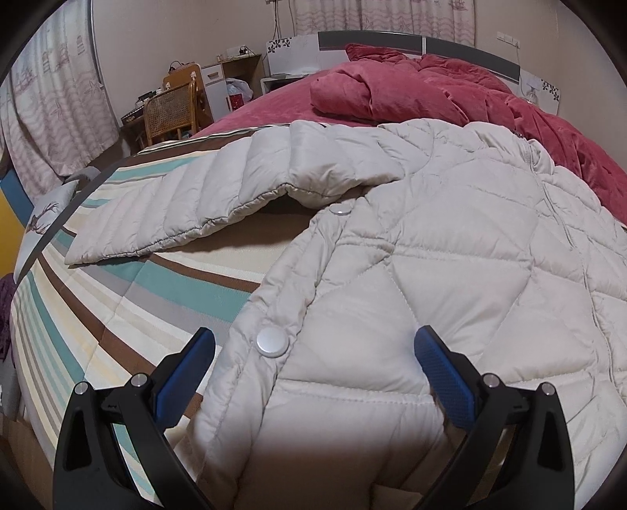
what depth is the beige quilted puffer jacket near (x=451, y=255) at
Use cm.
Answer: The beige quilted puffer jacket near (x=451, y=255) sits about 12.1 cm away.
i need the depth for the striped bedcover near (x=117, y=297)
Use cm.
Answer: Estimated at 16.8 cm.
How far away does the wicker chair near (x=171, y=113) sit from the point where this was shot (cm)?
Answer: Depth: 103.4 cm.
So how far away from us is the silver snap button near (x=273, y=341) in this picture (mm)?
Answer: Somewhere near 97 mm.
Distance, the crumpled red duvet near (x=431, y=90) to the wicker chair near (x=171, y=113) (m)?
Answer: My estimate is 1.361 m.
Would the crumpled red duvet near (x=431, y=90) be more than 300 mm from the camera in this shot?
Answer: yes
